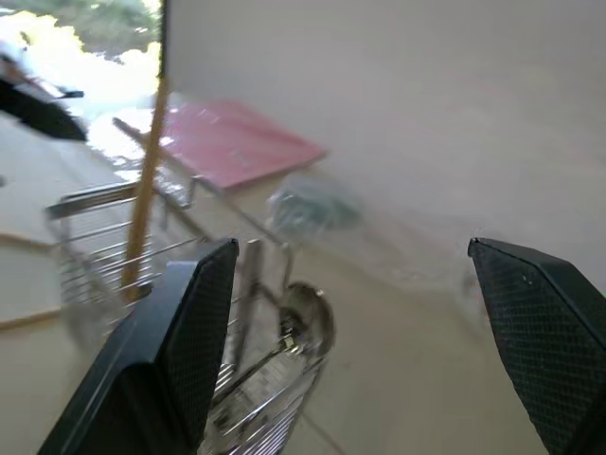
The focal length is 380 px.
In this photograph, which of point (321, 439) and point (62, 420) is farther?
point (321, 439)

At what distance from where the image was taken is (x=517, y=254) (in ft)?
0.263

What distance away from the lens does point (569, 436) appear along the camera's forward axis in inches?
2.49

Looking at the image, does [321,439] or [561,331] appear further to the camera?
[321,439]

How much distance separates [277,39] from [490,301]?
896mm

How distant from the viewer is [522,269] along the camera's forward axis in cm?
7.6

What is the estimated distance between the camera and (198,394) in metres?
0.070

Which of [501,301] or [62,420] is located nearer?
[62,420]

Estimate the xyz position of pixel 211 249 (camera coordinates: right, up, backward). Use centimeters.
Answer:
(-1.9, -0.5, -8.4)

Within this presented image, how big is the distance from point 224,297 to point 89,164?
575 mm

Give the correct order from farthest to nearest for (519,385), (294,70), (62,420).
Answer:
(294,70), (519,385), (62,420)

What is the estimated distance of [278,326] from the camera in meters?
0.225

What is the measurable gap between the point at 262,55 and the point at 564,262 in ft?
3.042

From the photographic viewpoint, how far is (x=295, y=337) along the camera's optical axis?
210mm

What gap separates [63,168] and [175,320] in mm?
585

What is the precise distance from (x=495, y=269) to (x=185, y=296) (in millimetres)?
70

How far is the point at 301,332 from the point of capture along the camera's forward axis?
0.207 m

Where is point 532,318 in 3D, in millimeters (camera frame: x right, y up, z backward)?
(46, -18, -73)

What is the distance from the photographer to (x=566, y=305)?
6.4cm

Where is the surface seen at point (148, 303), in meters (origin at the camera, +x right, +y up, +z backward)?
(-0.026, -0.013, -0.065)

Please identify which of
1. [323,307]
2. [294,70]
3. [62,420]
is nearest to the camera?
[62,420]

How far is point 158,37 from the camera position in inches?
41.49
